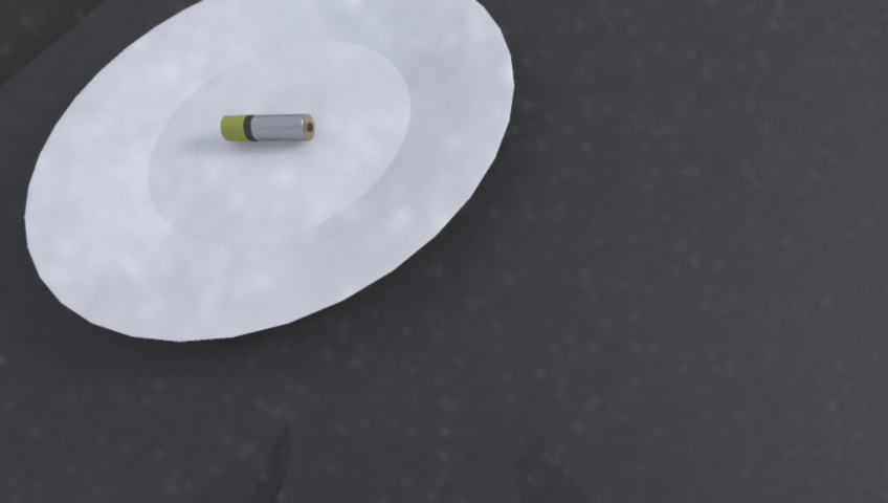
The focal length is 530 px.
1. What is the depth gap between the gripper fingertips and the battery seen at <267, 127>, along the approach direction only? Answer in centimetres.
18.1 cm
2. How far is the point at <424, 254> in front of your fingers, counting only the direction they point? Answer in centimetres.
11.9 cm
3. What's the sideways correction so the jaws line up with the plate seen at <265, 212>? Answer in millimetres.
79 mm left
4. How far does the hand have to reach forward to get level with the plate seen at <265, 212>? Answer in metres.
0.151 m
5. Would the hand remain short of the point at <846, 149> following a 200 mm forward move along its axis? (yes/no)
no
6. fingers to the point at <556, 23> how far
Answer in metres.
0.265 m
